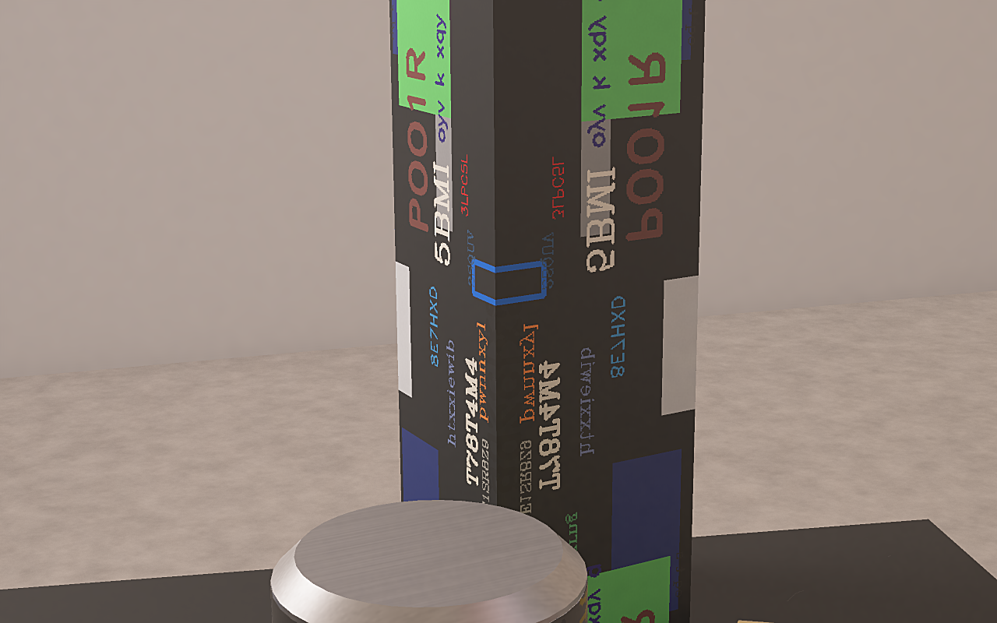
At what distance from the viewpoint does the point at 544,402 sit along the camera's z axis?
19.32 inches

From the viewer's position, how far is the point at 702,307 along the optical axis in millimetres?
3481

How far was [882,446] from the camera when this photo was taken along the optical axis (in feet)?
8.804

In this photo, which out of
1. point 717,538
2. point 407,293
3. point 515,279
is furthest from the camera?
point 717,538

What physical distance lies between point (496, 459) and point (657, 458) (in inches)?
2.34

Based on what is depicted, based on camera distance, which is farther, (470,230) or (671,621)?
(671,621)

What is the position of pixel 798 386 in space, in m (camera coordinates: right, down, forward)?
(0.554, 0.139, 3.003)

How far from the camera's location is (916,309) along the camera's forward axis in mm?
3531

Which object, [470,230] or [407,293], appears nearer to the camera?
[470,230]

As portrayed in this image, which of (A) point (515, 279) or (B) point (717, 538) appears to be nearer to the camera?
(A) point (515, 279)

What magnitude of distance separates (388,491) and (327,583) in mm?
2261

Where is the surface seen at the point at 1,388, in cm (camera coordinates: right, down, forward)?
(-92.4, 14.3, 302.8)

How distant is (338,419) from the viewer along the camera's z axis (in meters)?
2.839

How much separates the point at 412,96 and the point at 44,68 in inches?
103.28

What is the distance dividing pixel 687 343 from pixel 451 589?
0.266 meters

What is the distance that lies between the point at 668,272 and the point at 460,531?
0.774 ft

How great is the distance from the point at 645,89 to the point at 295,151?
270.7cm

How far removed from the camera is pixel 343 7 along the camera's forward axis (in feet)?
10.181

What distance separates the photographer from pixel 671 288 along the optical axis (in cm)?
50.5

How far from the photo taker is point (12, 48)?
2.948 meters

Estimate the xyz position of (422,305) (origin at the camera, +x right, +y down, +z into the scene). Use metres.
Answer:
(-0.024, -0.002, 0.517)

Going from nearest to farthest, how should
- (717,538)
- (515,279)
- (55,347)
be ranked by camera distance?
1. (515,279)
2. (717,538)
3. (55,347)

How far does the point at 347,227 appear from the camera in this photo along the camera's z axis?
3211 millimetres
